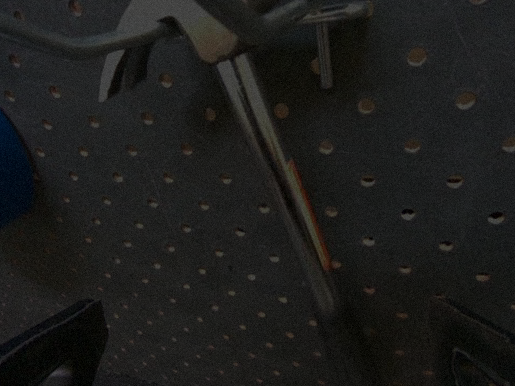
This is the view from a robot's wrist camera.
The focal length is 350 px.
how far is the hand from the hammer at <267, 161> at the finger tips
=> About 4.6 cm.
